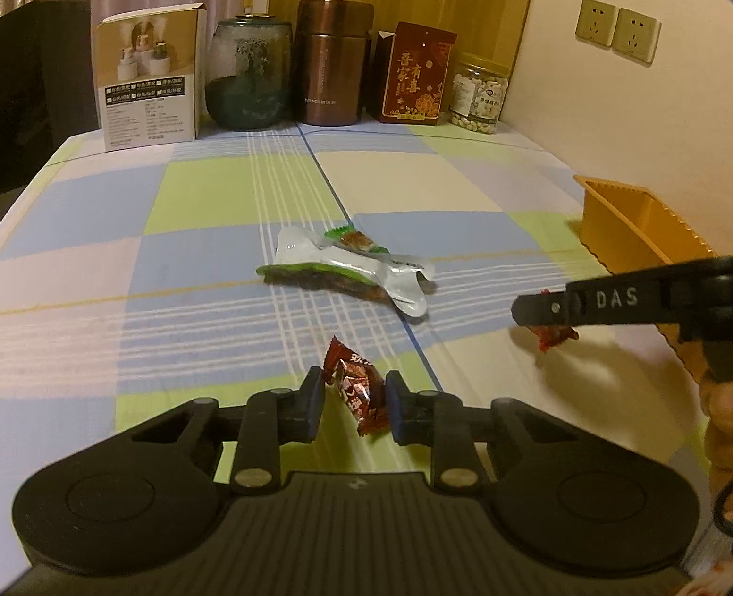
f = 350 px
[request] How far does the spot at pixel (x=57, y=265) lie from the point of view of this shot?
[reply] 203 millimetres
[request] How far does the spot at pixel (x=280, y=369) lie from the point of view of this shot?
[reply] 185 millimetres
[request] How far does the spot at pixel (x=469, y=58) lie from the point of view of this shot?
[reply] 488 millimetres
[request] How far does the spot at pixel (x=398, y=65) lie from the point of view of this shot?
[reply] 445 millimetres
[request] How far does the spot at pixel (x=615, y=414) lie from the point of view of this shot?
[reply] 187 millimetres
